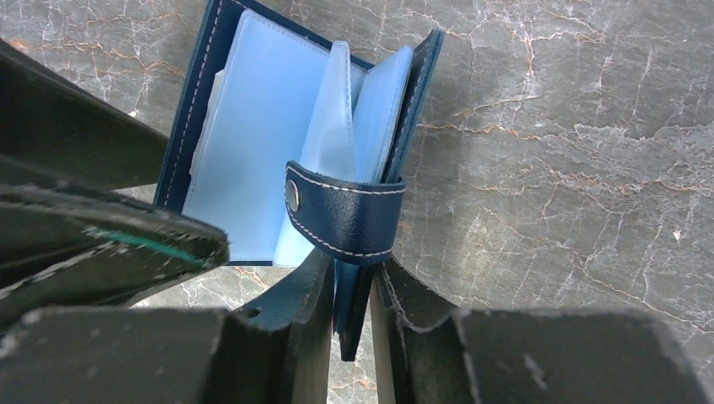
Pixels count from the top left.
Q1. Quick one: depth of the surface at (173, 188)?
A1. 12.9 cm.

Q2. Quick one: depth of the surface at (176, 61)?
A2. 19.2 cm.

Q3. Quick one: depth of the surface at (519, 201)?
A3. 16.3 cm.

